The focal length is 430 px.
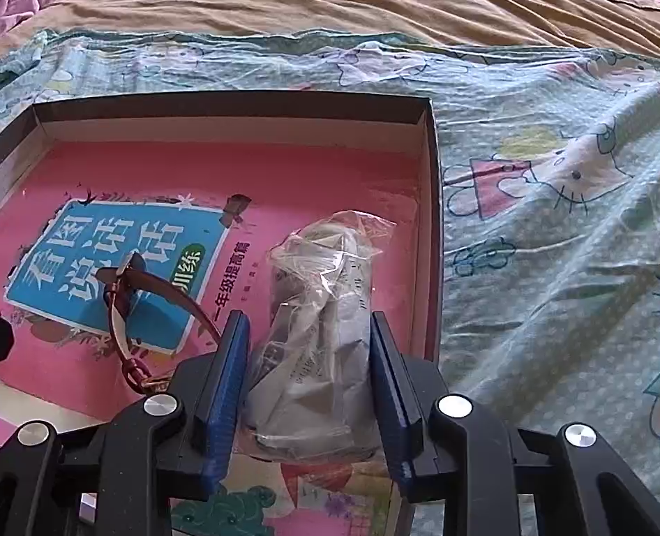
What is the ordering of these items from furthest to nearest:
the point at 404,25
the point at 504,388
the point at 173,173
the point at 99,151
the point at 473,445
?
1. the point at 404,25
2. the point at 99,151
3. the point at 173,173
4. the point at 504,388
5. the point at 473,445

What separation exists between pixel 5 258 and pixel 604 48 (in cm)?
54.5

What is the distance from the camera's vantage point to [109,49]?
1.358 feet

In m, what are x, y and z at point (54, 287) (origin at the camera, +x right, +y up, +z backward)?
(-0.145, -0.014, -0.194)

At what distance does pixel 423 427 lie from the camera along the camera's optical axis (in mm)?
77

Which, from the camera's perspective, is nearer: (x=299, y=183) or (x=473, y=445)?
(x=473, y=445)

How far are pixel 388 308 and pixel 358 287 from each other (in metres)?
0.069

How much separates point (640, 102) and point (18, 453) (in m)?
0.366

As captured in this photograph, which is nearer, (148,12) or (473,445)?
(473,445)

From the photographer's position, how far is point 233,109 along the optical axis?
245 mm

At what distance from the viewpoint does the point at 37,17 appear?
0.624m

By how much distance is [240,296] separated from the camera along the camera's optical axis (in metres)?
0.188

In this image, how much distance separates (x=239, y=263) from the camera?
0.653 feet

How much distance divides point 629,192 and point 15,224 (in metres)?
0.378

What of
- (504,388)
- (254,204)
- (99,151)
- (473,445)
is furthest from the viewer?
(99,151)

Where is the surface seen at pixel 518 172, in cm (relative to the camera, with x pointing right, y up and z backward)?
(10.7, 5.1, -22.1)

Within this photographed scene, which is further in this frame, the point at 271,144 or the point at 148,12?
the point at 148,12

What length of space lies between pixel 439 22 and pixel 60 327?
1.355 feet

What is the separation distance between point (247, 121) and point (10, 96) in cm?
37.3

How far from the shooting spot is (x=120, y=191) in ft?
0.792

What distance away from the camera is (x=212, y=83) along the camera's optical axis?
12.65 inches

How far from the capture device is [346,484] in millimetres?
139

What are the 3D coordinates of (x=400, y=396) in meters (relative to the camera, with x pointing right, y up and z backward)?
(0.014, -0.026, -0.083)
